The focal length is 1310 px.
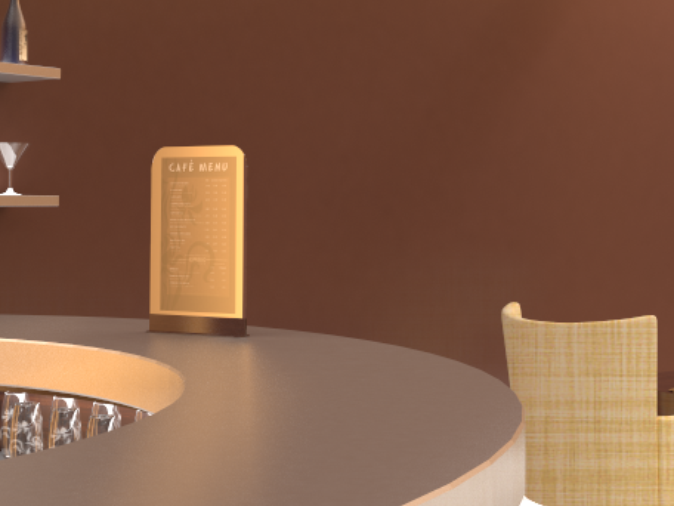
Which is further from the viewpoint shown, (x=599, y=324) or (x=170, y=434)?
(x=599, y=324)

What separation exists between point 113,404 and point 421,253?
3.41 metres

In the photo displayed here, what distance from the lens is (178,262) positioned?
9.71ft

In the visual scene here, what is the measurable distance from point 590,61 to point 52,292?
3.15 meters

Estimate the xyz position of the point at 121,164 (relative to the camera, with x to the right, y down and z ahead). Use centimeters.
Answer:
(-80, -33, 492)

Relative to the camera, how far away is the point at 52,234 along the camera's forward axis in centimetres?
470

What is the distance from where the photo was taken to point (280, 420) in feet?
5.86

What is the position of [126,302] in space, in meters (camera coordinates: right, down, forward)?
(-0.78, 0.18, 4.97)

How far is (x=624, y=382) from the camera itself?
4322 millimetres

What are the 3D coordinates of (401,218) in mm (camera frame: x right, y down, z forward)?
(292, -158, 5929)

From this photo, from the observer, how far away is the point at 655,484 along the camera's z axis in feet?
14.4

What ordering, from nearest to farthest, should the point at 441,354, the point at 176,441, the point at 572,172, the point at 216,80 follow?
the point at 176,441, the point at 216,80, the point at 441,354, the point at 572,172

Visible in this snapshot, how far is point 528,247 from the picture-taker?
638 centimetres

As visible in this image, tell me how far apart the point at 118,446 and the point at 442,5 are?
4693 mm

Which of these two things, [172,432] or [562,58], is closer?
[172,432]

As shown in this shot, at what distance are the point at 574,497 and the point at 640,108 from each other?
2.91 meters

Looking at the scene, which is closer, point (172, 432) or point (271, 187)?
point (172, 432)

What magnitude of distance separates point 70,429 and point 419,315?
3411mm

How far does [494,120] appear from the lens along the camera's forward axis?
20.5ft

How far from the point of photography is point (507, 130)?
629cm

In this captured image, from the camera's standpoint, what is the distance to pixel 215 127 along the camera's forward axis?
5247 millimetres

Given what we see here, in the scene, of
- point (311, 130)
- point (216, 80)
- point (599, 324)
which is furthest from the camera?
point (311, 130)

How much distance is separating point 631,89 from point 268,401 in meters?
5.16
